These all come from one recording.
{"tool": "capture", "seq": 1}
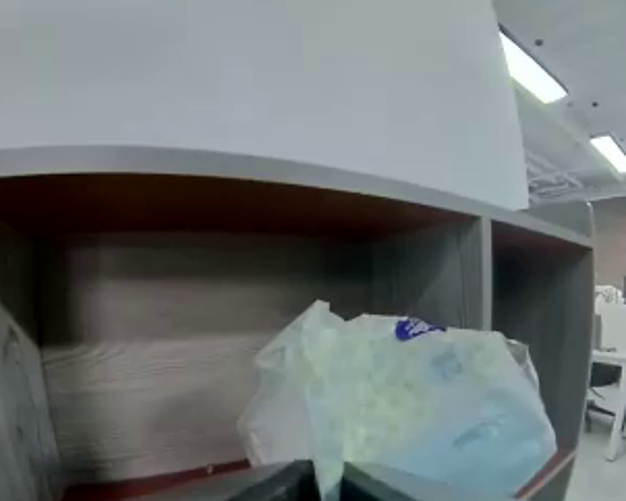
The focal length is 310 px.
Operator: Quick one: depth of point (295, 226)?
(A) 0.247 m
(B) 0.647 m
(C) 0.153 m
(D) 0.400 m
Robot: (A)
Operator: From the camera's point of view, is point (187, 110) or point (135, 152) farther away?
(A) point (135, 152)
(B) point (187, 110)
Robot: (B)
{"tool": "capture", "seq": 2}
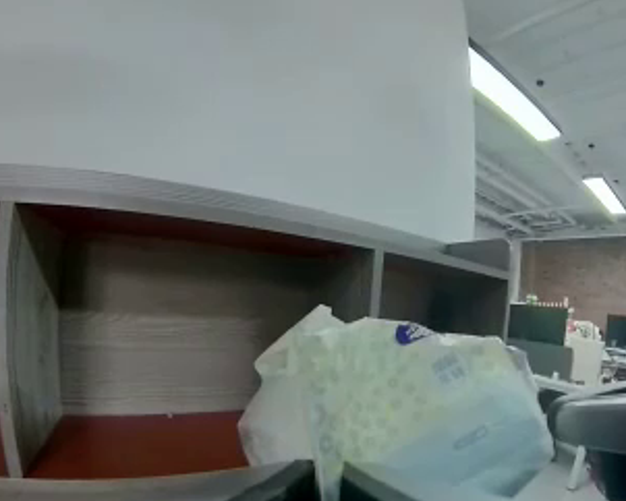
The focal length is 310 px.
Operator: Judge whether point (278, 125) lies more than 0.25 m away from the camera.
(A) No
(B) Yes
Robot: (B)
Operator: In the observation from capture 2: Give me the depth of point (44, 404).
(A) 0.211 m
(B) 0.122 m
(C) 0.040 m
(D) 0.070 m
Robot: (A)
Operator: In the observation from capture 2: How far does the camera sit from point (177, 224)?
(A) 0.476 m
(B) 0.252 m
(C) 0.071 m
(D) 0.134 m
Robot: (B)
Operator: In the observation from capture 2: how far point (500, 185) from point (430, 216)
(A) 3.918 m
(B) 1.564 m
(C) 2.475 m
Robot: (A)
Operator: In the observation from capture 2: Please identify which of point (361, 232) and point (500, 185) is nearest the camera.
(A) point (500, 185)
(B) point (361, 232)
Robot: (B)
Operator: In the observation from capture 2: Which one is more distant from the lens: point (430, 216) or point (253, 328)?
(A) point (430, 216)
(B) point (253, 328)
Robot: (A)
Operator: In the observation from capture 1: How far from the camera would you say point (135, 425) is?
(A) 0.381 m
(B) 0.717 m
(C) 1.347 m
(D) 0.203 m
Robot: (D)
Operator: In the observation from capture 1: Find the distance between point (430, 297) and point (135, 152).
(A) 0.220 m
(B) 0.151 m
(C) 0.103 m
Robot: (A)
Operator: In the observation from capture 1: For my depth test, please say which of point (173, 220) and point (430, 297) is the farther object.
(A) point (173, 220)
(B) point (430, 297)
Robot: (B)
